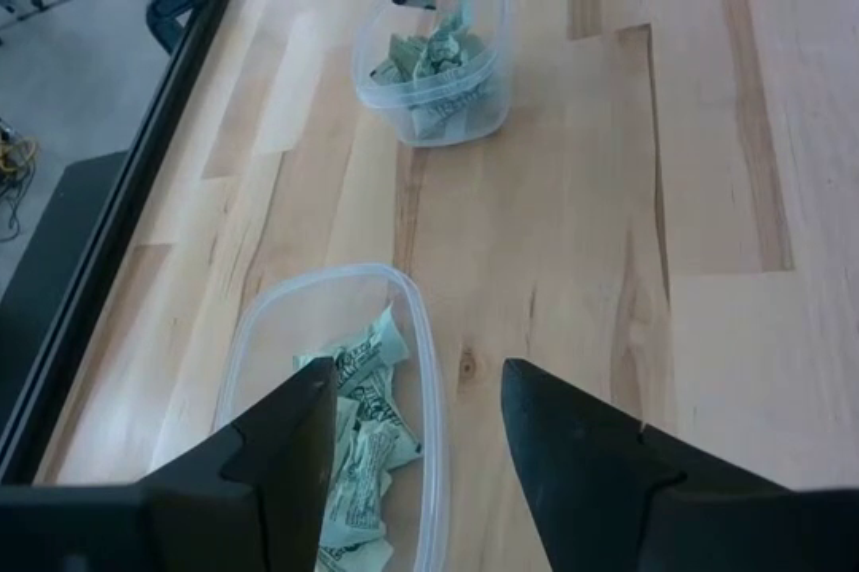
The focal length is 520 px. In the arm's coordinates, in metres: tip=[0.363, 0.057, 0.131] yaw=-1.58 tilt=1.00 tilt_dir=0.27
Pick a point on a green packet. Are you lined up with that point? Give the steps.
Green packet: at (374, 350)
Going straight down, the gripper lands at: (523, 498)
Error right in the picture ≈ -0.050 m
Error up in the picture ≈ 0.061 m
Picture right, in the arm's axes = (cos(yaw), sin(yaw)) = (cos(-1.58), sin(-1.58)) = (-0.009, -1.000)
Picture up, in the arm's axes = (-sin(yaw), cos(yaw)) = (1.000, -0.009)
Move = error right × picture right + error up × picture up = -0.050 × (-0.009, -1.000) + 0.061 × (1.000, -0.009) = (0.061, 0.049) m
New position = tip + move = (0.363, 0.057) + (0.061, 0.049) = (0.424, 0.106) m
Distance to move = √(0.061² + 0.049²) = 0.078 m
Lined up (within 0.02 m)? 0.078 ≥ 0.02, so no
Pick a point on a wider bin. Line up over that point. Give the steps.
Wider bin: at (328, 302)
Going straight down, the gripper lands at: (523, 498)
Error right in the picture ≈ -0.088 m
Error up in the picture ≈ 0.110 m
Picture right, in the arm's axes = (cos(yaw), sin(yaw)) = (cos(-1.58), sin(-1.58)) = (-0.009, -1.000)
Picture up, in the arm's axes = (-sin(yaw), cos(yaw)) = (1.000, -0.009)
Move = error right × picture right + error up × picture up = -0.088 × (-0.009, -1.000) + 0.110 × (1.000, -0.009) = (0.111, 0.087) m
New position = tip + move = (0.363, 0.057) + (0.111, 0.087) = (0.474, 0.144) m
Distance to move = √(0.111² + 0.087²) = 0.141 m
Already lined up (within 0.02 m)? 0.141 ≥ 0.02, so no
